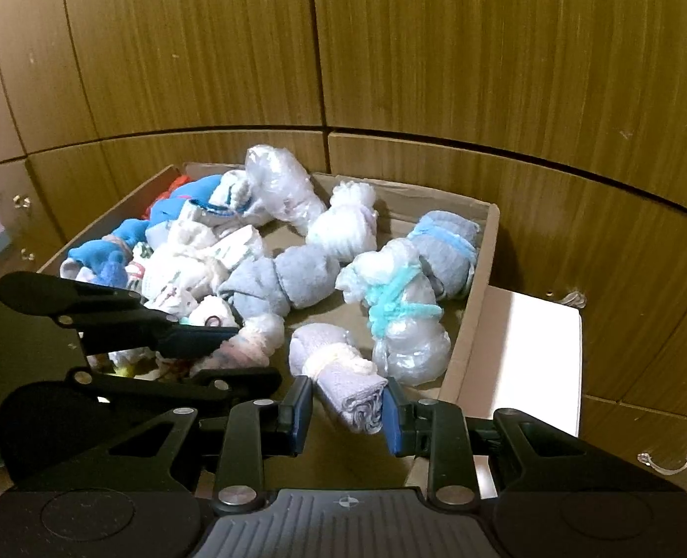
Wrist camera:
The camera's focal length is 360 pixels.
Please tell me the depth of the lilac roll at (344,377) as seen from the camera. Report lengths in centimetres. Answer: 12.8 centimeters
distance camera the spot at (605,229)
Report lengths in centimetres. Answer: 21.8 centimeters
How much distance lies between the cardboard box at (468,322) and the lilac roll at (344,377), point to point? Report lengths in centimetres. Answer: 6.7 centimeters
